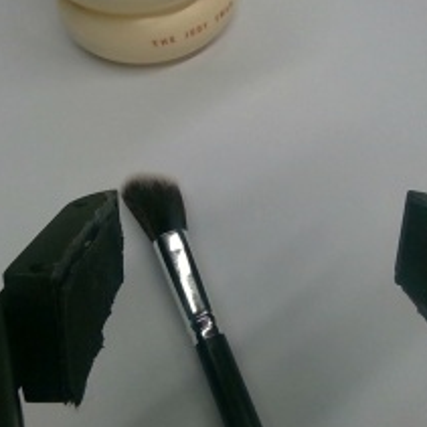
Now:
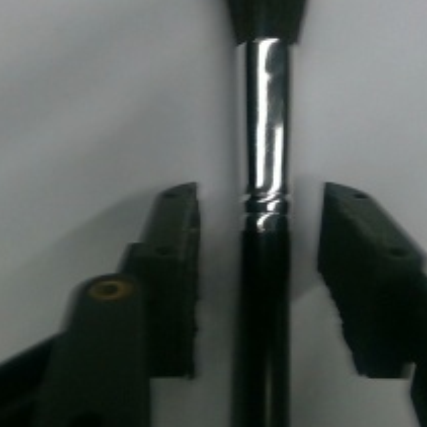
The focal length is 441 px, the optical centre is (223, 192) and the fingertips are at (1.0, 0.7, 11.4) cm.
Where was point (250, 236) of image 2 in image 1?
[201, 345]
